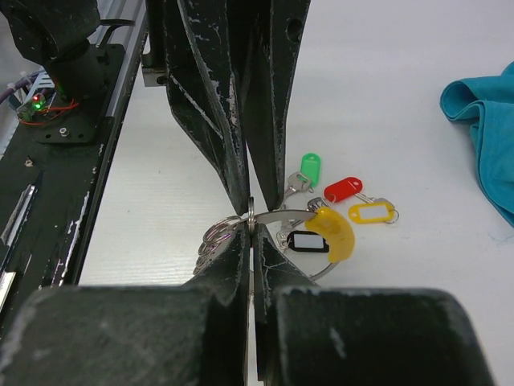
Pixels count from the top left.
Were the red-tagged key near 348,186 moved across to the gripper's other side, would it appear right of the gripper in the image? No.
If the goal is to get the yellow-tagged key near 377,212 farther from the photo's vertical midline, should I tap its right or left side? Left.
